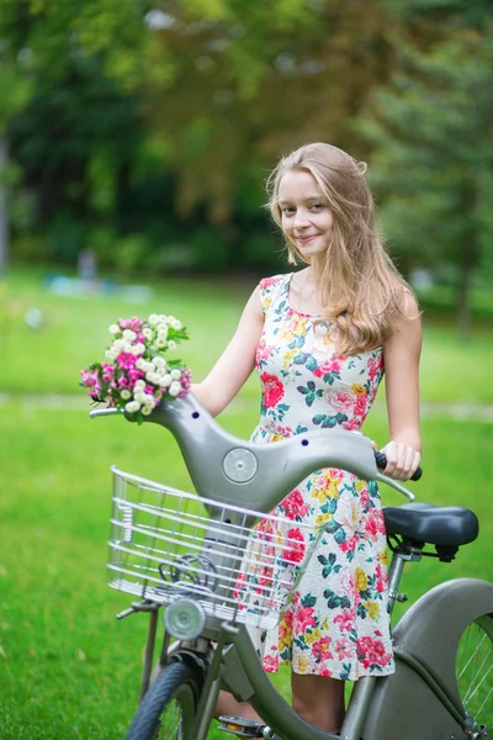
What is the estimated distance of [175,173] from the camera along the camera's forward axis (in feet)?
129

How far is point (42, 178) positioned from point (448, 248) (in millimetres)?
24070

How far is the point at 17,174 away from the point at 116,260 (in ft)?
15.4

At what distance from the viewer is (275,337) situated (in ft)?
9.62

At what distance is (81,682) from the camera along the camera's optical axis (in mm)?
4277

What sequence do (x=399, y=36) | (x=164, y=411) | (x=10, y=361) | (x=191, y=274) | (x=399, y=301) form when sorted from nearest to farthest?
(x=164, y=411)
(x=399, y=301)
(x=10, y=361)
(x=399, y=36)
(x=191, y=274)

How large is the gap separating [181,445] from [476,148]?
19.4 metres

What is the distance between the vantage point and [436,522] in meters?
3.03

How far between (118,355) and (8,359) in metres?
12.5

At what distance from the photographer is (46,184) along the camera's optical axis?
141 feet

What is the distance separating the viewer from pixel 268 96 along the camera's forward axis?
29531 mm

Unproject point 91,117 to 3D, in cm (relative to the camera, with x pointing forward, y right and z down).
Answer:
(3966, -568, -925)

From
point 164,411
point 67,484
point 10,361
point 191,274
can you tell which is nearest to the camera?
point 164,411

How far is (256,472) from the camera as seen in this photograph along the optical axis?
2.41 metres

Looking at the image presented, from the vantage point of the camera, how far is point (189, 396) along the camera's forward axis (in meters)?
2.44

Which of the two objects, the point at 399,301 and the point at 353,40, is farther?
the point at 353,40

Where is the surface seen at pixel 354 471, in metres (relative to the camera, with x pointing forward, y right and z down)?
(2.40, 0.24, 0.23)

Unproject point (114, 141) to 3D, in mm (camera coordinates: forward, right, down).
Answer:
(39625, -4861, -8388)

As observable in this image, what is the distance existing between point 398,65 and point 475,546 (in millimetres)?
21784

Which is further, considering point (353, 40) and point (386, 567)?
point (353, 40)

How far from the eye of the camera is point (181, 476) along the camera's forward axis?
27.7ft

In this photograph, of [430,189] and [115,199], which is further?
[115,199]

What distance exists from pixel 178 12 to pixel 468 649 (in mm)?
26363
